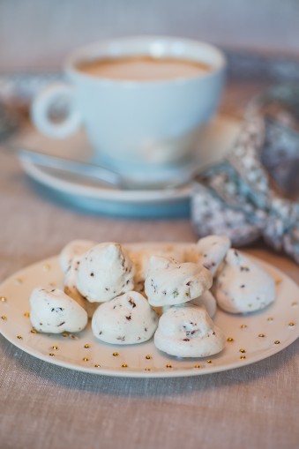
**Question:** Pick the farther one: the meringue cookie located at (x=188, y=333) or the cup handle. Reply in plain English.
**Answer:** The cup handle is deeper.

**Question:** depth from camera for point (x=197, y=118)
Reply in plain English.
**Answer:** I'd say 65.0 cm.

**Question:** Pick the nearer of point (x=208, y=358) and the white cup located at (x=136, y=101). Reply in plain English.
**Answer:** I'd say point (x=208, y=358).

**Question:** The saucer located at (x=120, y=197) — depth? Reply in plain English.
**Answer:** Roughly 62.2 cm from the viewpoint.

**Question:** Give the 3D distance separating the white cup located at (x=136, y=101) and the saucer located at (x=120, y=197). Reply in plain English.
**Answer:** Close to 6.2 cm.

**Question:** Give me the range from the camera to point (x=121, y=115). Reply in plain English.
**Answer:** I'd estimate 63.8 cm.

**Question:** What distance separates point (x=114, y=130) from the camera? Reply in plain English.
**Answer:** Close to 64.8 cm.

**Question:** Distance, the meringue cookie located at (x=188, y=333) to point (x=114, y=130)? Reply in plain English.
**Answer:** ~21.0 cm

